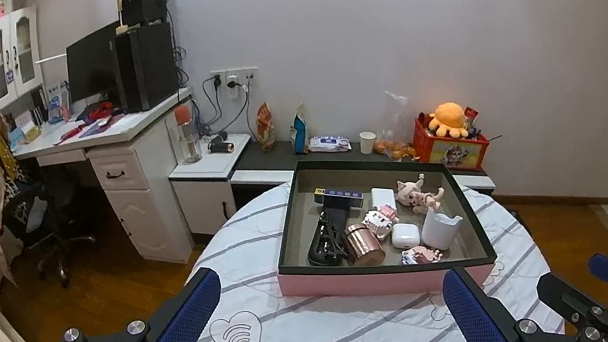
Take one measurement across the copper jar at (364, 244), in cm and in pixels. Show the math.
True span: about 4.0 cm
Edges: (349, 250), (378, 240)
Span in pixels = sqrt((378 - 349)^2 + (250 - 240)^2) = 31 px
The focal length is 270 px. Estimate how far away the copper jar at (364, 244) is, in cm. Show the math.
Distance = focal length * true span / span in pixels = 270 * 4.0 / 31 = 34.8 cm
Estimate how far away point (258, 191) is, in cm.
110.8
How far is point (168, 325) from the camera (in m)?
0.07
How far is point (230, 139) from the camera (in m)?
1.29
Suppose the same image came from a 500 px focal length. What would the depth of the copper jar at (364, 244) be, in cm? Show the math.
Distance = focal length * true span / span in pixels = 500 * 4.0 / 31 = 64.5 cm
